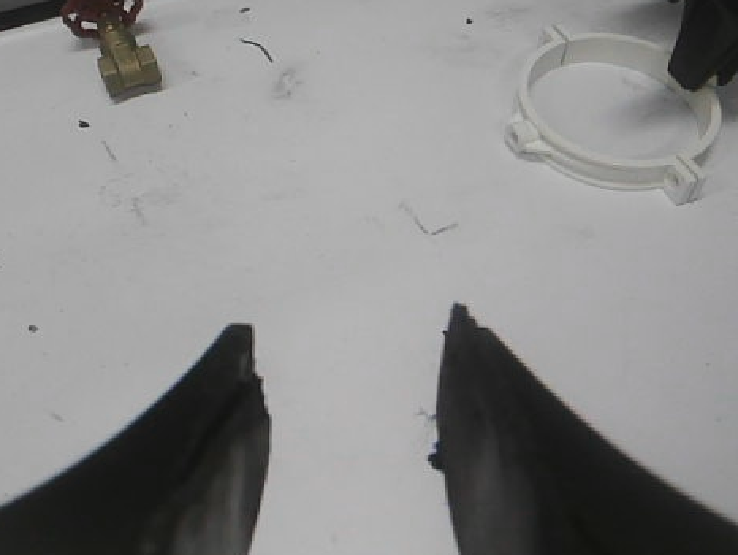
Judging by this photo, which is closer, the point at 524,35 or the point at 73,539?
the point at 73,539

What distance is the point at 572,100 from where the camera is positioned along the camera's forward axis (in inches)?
19.40

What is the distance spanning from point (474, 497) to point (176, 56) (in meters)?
0.461

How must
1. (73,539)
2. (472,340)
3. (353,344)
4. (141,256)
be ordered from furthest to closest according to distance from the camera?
1. (141,256)
2. (353,344)
3. (472,340)
4. (73,539)

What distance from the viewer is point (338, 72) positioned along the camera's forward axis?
0.503 m

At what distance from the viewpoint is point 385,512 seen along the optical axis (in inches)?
13.50

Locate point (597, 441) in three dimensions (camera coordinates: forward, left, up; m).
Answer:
(0.088, -0.025, -0.018)

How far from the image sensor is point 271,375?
0.378m

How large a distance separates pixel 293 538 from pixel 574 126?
0.294m

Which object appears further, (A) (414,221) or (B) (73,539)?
(A) (414,221)

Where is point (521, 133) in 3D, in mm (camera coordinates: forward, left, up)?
(454, -90, 85)

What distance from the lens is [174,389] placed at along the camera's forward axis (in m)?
0.099

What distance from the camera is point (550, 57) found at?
498mm

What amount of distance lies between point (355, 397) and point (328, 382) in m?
0.015

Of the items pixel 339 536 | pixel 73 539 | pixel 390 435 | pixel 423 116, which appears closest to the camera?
pixel 73 539

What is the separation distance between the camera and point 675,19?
0.546m

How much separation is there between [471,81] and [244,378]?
42.7cm

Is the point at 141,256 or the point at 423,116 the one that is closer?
the point at 141,256

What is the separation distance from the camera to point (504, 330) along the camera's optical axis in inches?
15.60

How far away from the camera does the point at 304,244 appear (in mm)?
422

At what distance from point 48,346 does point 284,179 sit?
15.4 cm

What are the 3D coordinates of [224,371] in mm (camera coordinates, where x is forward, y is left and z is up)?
(104, 19, -12)

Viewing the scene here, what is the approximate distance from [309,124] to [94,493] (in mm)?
417
